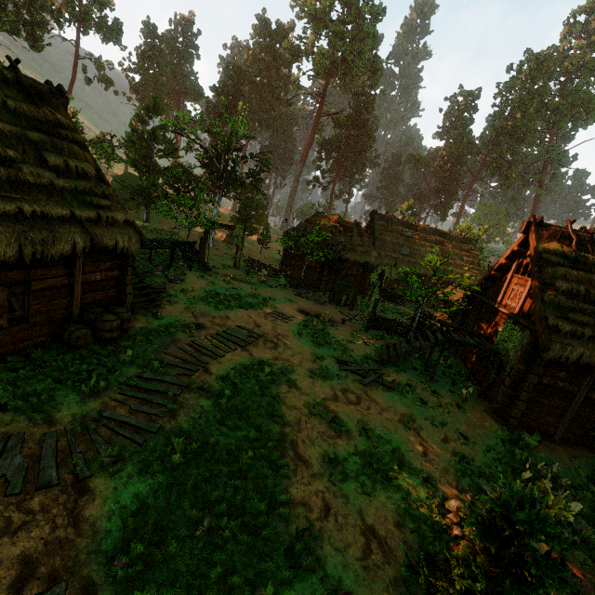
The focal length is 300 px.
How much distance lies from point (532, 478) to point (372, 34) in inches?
2443

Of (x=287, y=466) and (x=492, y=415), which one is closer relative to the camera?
(x=287, y=466)

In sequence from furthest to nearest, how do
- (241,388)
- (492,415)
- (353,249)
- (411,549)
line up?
(353,249), (492,415), (241,388), (411,549)

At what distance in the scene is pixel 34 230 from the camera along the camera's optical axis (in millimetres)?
7836

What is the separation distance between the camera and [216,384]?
9.49 metres

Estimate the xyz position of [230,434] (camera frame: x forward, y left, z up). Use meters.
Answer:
(7.71, 1.75, -3.55)

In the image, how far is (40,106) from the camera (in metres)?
9.83

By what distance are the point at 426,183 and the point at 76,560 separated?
81930mm

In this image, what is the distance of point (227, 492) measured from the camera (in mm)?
6383

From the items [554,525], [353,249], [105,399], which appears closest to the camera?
[554,525]

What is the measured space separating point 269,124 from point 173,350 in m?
63.1

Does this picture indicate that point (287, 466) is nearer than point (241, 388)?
Yes

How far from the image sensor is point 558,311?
11102 mm

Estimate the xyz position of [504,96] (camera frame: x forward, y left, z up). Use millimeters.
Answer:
(58438, -40632, 39537)

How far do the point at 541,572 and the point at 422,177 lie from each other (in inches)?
3056

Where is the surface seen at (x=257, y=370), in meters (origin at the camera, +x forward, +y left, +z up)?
(10.57, 1.40, -2.59)

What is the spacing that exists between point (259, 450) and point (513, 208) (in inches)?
3290

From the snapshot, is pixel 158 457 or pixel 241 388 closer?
pixel 158 457

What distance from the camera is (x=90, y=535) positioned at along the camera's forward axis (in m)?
4.99

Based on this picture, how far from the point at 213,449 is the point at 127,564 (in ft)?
8.28

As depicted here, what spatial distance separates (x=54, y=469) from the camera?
5641 mm

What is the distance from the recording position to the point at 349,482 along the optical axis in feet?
24.7

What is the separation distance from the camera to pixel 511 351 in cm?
1227
